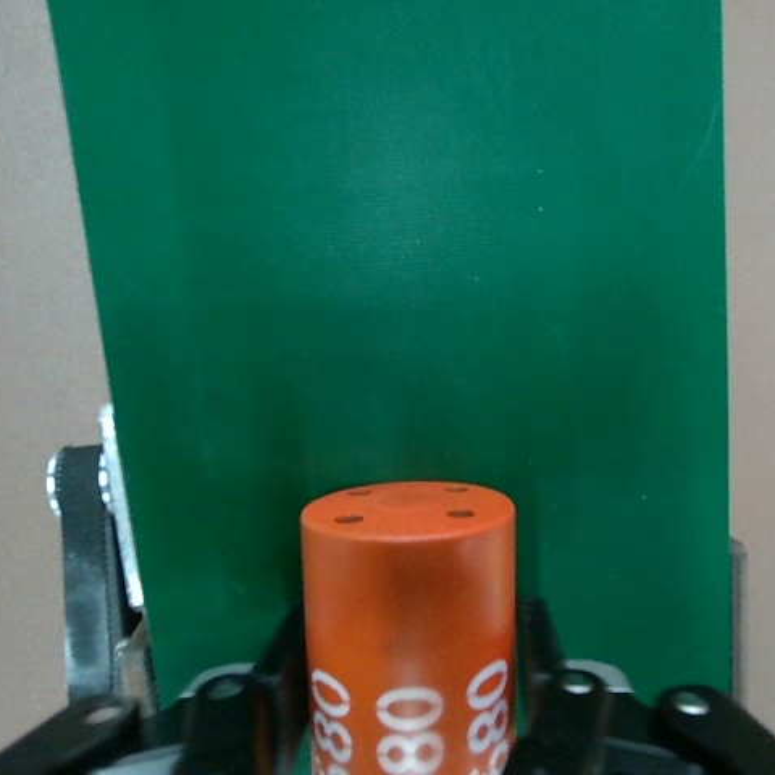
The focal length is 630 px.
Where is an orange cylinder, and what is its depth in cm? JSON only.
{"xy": [409, 561], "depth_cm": 11.6}
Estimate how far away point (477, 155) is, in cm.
14.2
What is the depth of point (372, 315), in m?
0.143
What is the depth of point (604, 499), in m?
0.160
